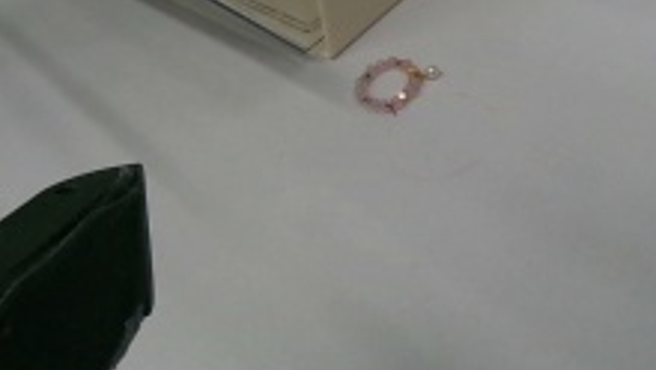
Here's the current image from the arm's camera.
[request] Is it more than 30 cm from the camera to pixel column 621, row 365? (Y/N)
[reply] N
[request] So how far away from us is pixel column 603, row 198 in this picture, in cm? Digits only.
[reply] 18.5
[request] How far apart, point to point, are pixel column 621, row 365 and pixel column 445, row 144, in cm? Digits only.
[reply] 9.4
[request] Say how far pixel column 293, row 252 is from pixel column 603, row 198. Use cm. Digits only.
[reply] 9.9
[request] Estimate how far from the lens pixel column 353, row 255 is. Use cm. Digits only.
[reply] 20.7
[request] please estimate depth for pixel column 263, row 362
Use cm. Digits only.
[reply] 19.5
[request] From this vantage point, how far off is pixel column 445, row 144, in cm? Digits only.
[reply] 22.2
